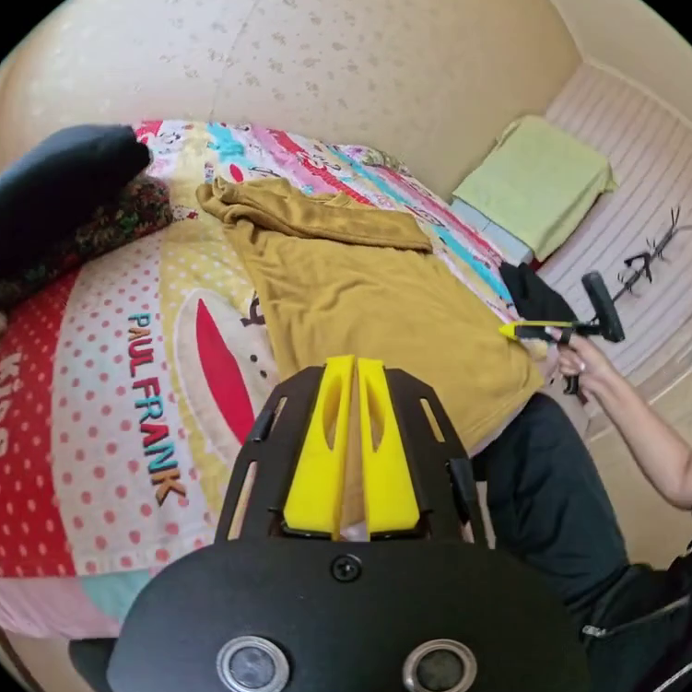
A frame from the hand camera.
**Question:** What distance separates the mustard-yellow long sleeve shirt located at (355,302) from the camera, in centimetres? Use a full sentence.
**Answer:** From the viewpoint of this photo, the mustard-yellow long sleeve shirt located at (355,302) is 35.0 cm away.

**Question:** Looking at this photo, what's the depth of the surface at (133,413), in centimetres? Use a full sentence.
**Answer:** The surface at (133,413) sits 15.3 cm from the camera.

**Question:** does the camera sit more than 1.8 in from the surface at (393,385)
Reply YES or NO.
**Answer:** YES

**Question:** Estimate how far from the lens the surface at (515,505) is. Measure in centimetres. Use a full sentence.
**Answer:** The surface at (515,505) appears at a camera distance of 34.8 cm.

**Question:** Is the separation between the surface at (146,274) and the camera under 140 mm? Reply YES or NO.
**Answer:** NO

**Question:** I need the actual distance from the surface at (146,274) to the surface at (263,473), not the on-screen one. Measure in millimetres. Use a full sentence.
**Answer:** The Euclidean distance from the surface at (146,274) to the surface at (263,473) measures 296 mm.

